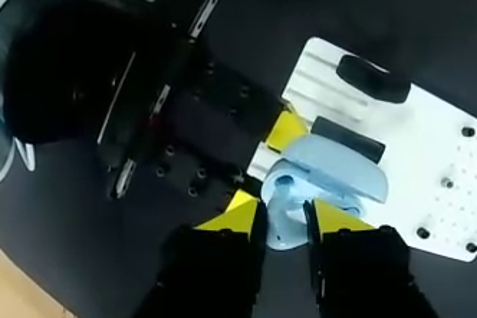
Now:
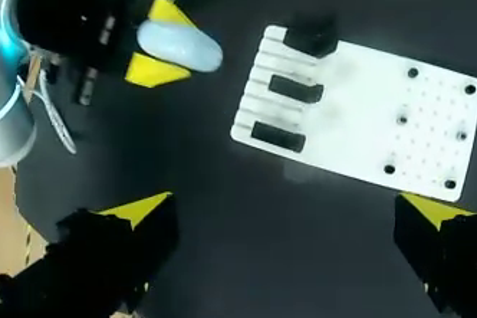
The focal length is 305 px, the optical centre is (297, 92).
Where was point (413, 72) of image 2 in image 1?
[468, 131]
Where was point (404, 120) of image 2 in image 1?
[449, 183]
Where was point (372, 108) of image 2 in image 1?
[420, 166]
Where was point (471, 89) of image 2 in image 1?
out of view
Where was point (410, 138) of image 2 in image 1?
[448, 201]
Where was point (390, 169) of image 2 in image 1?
[424, 232]
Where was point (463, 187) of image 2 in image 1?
out of view
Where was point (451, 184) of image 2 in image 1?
[472, 247]
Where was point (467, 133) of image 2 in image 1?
out of view
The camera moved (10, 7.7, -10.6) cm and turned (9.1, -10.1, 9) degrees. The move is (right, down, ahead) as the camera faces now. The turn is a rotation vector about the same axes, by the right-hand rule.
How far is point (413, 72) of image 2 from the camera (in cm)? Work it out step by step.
Same point in image 1: (468, 131)
Lens distortion: too large to triangulate
Estimated depth ≈ 35.3 cm
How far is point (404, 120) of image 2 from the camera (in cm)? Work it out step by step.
Same point in image 1: (449, 183)
Lens distortion: too large to triangulate
Estimated depth ≈ 34.0 cm
